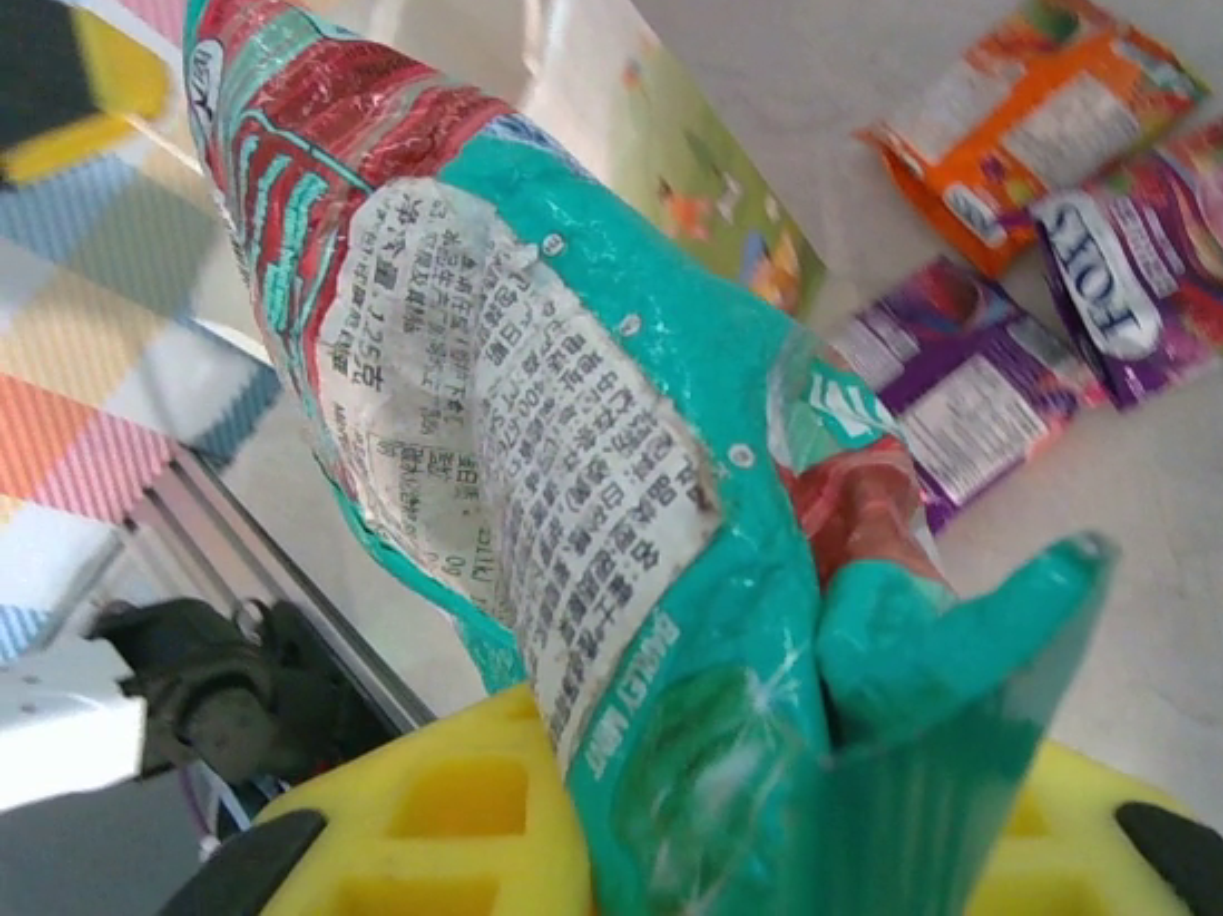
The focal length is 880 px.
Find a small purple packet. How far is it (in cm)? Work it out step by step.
Location: (983, 386)
Endpoints: (889, 294), (1022, 462)
Span in pixels = sqrt((1022 - 889)^2 + (462 - 294)^2) = 214 px
Real span: about 11.0 cm
Depth = focal length * real span / span in pixels = 880 * 11.0 / 214 = 45.2 cm
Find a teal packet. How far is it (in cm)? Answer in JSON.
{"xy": [651, 493], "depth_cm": 6.1}
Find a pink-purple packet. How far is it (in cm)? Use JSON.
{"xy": [1219, 241], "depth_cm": 42.0}
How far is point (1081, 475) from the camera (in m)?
0.432
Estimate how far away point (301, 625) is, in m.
0.599
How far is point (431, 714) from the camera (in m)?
0.539
